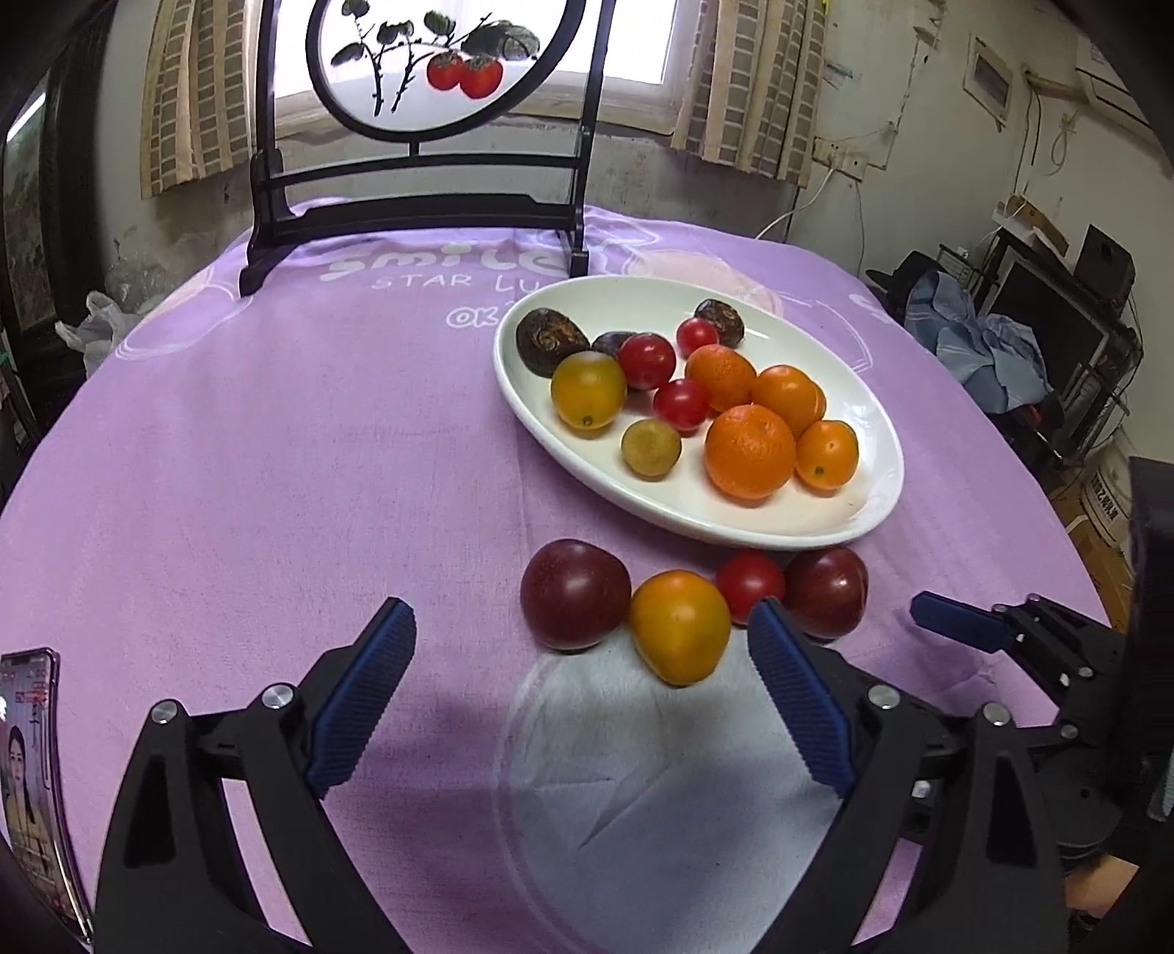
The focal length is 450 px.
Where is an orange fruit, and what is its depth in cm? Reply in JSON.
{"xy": [748, 442], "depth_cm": 19.4}
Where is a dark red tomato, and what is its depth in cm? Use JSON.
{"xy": [752, 577], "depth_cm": 16.5}
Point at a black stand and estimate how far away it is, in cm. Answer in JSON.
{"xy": [279, 230], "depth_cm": 35.5}
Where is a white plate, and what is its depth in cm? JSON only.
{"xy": [588, 303], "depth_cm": 30.4}
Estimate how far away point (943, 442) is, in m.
0.294
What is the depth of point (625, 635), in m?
0.167
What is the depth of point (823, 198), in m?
0.917
